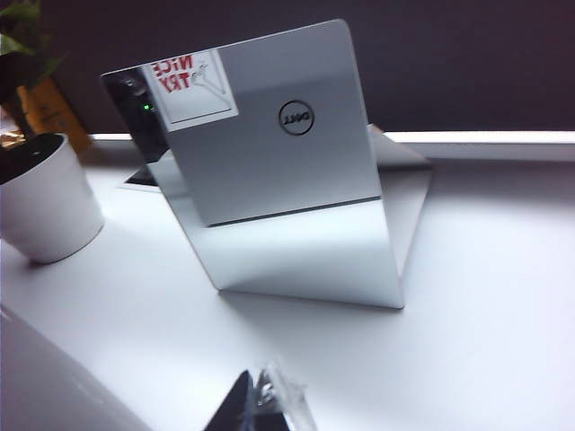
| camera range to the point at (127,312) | 0.441 m |
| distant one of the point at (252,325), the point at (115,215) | the point at (115,215) |
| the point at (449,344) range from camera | 0.307 m |
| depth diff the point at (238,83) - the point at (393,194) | -0.203 m |
